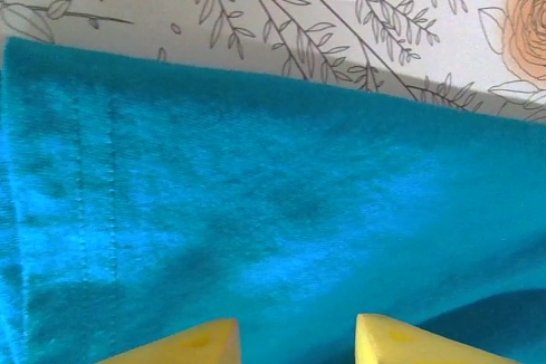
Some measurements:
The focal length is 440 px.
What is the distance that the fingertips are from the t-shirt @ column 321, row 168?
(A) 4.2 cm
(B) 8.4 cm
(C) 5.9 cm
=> A
